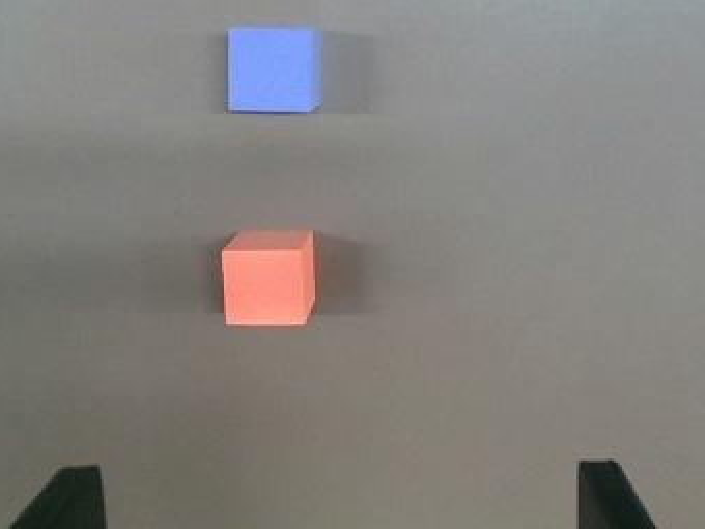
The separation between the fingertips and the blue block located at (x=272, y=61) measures 450mm.
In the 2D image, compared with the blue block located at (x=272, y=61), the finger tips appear lower.
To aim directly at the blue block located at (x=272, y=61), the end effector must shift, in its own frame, up.
